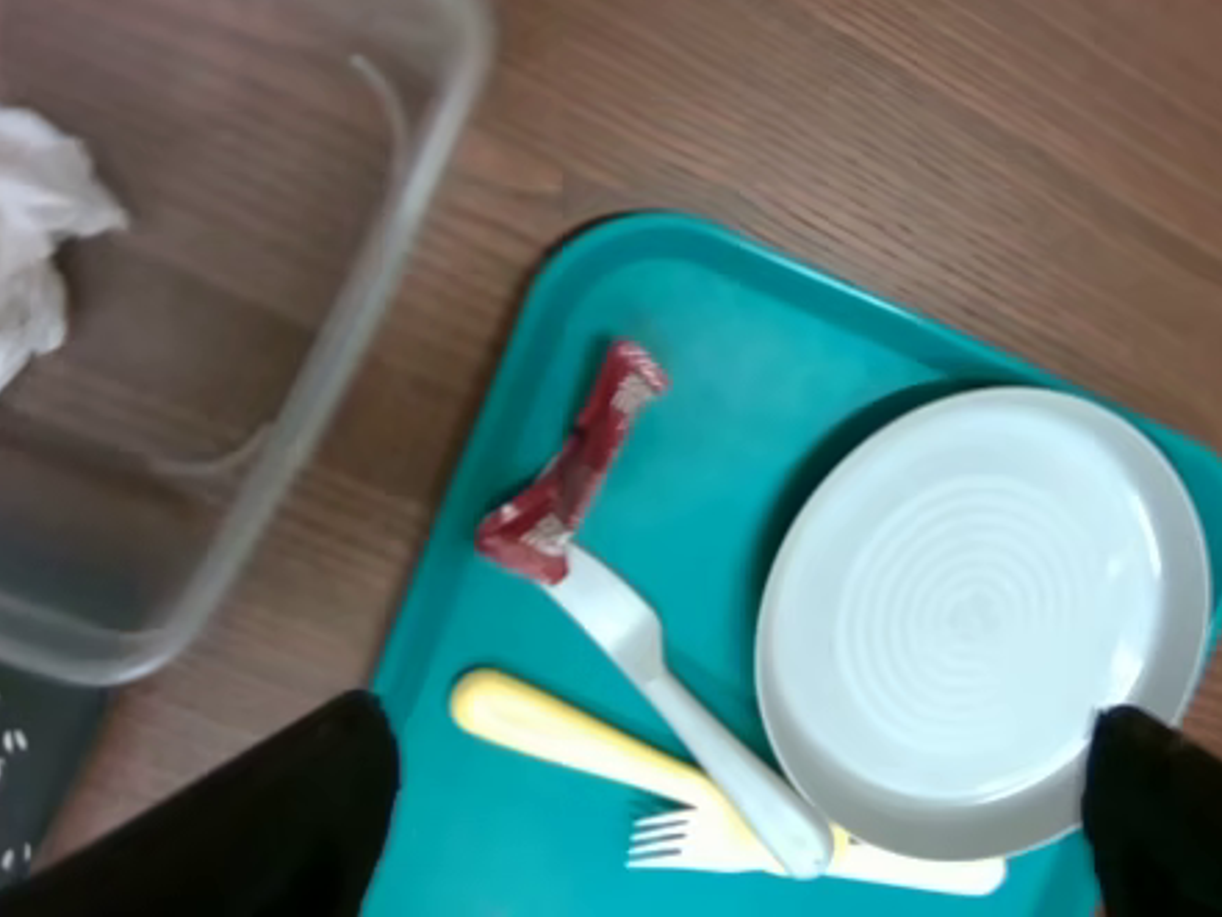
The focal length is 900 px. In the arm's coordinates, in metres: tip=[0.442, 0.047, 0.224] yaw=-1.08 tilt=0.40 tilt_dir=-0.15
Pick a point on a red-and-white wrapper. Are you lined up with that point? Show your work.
Red-and-white wrapper: pixel (527, 530)
Spot straight below the gripper: (585, 437)
Gap right in the picture: about -0.019 m
Gap up in the picture: about -0.029 m
Picture right, in the arm's axes = (cos(yaw), sin(yaw)) = (cos(-1.08), sin(-1.08)) = (0.471, -0.882)
Picture up, in the arm's axes = (-sin(yaw), cos(yaw)) = (0.882, 0.471)
Move = gap right * picture right + gap up * picture up = -0.019 * (0.471, -0.882) + (-0.029) * (0.882, 0.471) = (-0.035, 0.003) m
New position = tip + move = (0.442, 0.047) + (-0.035, 0.003) = (0.407, 0.050) m
Length of the move = sqrt((-0.035)^2 + 0.003^2) = 0.035 m
Lined up (within 0.02 m)? 0.035 >= 0.02, so no
